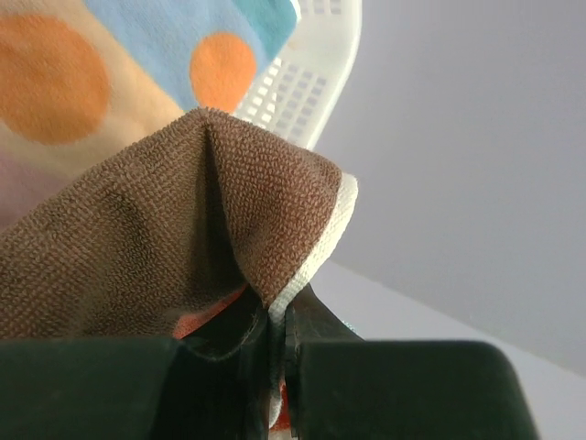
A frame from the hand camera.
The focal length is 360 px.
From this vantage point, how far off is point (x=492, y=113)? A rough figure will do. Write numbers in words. thirty-six centimetres
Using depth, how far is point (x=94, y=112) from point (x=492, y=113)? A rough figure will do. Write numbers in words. thirty-six centimetres
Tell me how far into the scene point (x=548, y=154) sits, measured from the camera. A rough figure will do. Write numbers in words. thirty-six centimetres
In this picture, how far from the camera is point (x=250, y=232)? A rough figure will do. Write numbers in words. eleven centimetres
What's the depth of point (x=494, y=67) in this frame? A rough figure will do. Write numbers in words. thirty-four centimetres
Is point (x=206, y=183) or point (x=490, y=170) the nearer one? point (x=206, y=183)
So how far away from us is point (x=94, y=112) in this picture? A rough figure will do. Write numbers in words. fifteen centimetres
